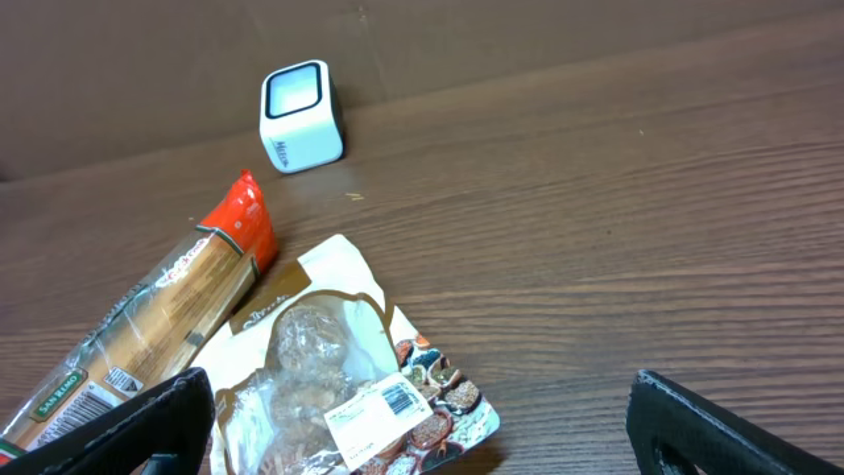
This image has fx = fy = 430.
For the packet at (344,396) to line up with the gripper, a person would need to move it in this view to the right.
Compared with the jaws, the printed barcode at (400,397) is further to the left in the image.
